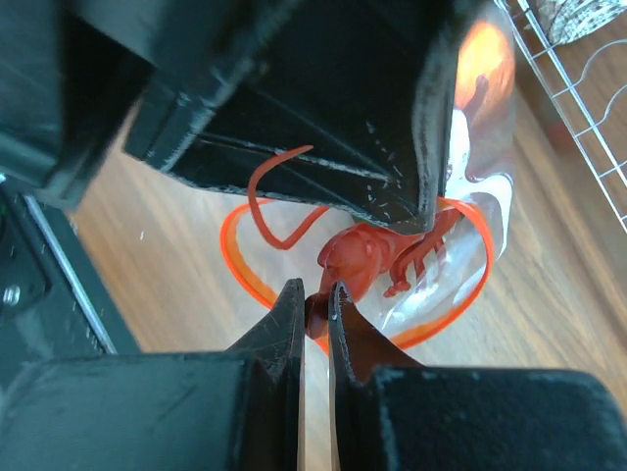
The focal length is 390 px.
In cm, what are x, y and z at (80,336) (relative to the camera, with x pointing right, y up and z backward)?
(-24.7, -9.7, -39.2)

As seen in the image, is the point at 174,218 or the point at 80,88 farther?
the point at 174,218

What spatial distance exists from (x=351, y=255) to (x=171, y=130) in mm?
96

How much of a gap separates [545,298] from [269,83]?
0.368 m

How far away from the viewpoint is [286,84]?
0.073m

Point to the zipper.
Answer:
(489, 249)

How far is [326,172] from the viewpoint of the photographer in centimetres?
9.8

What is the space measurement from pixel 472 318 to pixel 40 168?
364 mm

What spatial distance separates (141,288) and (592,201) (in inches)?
17.58

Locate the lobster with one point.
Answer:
(367, 263)

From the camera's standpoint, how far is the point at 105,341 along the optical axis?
0.393 meters

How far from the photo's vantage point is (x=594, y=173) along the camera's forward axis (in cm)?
35.6

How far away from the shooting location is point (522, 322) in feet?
1.176

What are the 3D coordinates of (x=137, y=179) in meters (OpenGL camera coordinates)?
(-0.190, 0.065, -0.397)

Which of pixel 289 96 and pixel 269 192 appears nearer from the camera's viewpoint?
pixel 289 96

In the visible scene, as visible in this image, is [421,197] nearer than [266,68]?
No

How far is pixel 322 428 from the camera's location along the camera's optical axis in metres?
0.370

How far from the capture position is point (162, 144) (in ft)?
0.244

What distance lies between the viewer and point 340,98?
0.242 ft
